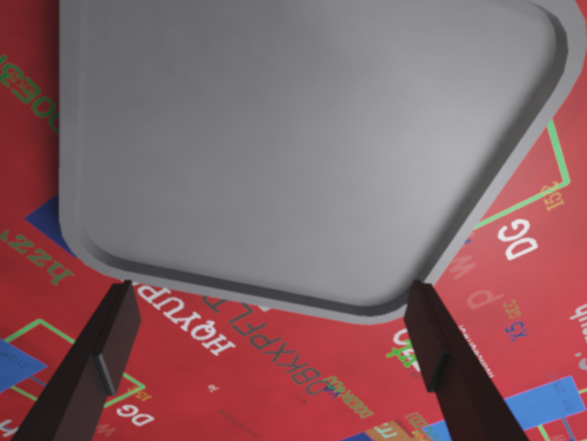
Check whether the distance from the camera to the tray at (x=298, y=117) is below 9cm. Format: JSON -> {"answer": false}
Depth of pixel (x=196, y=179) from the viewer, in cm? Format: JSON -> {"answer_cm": 20.8}
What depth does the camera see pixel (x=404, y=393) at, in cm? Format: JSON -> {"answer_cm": 33.1}
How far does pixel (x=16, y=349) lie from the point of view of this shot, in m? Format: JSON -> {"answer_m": 0.278}
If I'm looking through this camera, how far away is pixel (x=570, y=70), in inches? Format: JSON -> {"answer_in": 7.0}
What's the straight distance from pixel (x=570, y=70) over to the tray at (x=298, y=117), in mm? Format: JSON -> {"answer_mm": 114}
